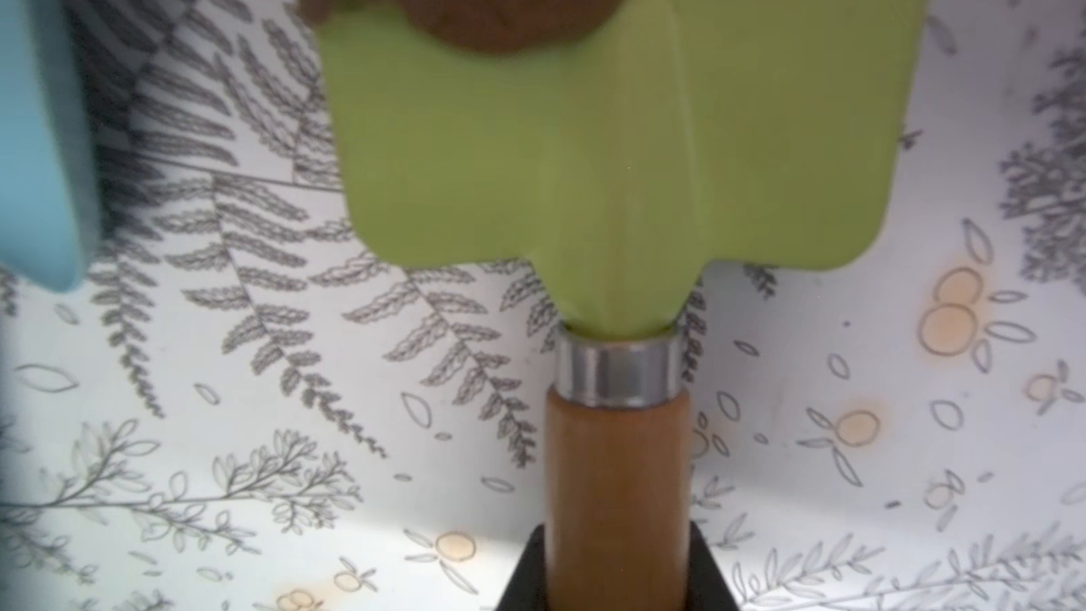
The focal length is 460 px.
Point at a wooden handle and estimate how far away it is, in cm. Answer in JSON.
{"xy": [607, 521], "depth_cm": 6.8}
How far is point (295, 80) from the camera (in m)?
0.071
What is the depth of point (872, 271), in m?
0.082
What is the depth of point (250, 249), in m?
0.080
